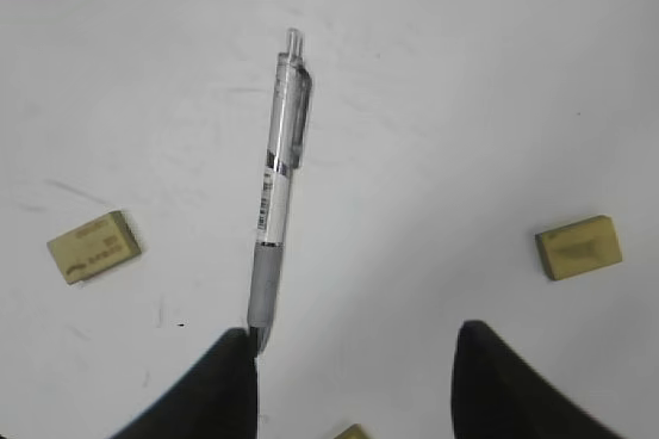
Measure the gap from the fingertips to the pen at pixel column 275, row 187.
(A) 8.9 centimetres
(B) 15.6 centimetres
B
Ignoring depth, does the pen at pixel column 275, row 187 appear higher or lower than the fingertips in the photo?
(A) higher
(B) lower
A
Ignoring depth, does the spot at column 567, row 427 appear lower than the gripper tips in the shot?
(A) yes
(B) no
A
